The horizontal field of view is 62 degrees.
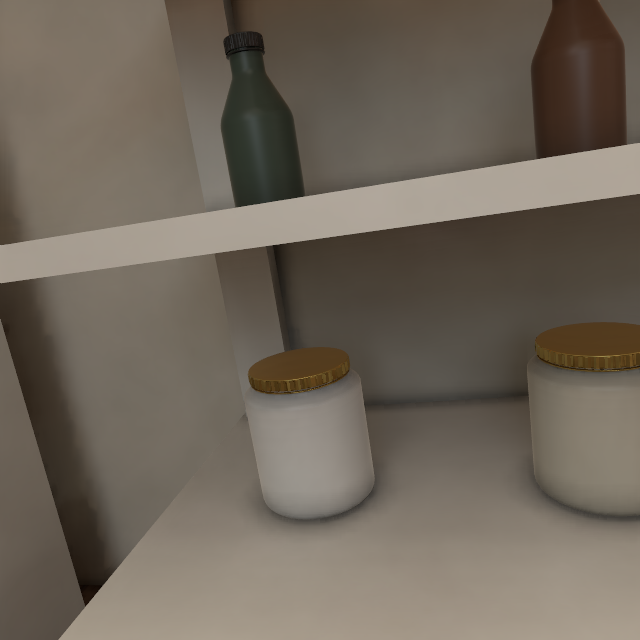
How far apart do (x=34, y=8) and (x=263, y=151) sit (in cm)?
75.9

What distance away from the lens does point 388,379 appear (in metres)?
1.000

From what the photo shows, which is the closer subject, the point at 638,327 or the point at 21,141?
the point at 638,327

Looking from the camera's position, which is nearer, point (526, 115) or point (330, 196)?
point (330, 196)

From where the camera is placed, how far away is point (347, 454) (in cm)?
67.5

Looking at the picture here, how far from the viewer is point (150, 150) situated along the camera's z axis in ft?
3.437

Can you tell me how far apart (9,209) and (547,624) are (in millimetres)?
1217

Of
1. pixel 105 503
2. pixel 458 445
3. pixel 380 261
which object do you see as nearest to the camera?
pixel 458 445

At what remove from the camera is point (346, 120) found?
90.0 centimetres

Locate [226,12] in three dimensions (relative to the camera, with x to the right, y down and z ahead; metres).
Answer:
(-0.153, -0.503, 0.866)

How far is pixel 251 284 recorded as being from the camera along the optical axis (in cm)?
96.7

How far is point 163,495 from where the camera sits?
1.252 metres

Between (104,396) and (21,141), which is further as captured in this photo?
(104,396)

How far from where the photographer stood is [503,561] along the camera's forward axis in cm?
55.8

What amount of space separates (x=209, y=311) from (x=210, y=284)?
0.058m

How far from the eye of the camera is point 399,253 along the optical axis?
93.7 centimetres

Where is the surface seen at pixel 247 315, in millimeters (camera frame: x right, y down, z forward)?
(-135, -8, 984)

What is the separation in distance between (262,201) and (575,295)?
0.576 meters

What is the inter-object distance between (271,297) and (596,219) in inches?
22.08

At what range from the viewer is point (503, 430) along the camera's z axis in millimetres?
839

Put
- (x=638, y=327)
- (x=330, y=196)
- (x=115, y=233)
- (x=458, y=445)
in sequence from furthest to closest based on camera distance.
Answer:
1. (x=458, y=445)
2. (x=638, y=327)
3. (x=115, y=233)
4. (x=330, y=196)

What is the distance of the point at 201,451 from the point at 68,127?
0.739 meters

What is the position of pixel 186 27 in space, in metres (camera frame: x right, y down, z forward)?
(-0.221, -0.485, 0.878)
